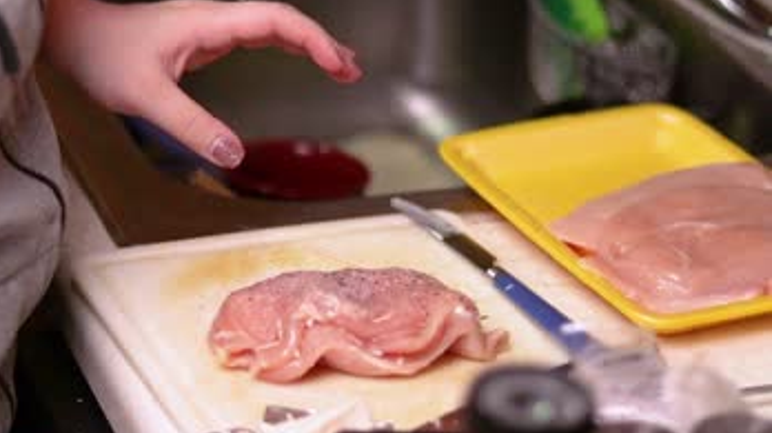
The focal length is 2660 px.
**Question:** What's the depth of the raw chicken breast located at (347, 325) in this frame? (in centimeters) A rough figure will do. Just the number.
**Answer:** 156

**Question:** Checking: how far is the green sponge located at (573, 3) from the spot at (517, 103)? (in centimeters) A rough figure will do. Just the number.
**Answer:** 16

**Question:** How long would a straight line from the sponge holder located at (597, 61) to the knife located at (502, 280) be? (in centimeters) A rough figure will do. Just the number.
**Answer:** 40

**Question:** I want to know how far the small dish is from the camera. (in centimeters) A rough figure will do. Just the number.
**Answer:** 206

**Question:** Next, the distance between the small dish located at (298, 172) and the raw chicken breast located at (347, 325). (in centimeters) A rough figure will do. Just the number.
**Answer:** 51

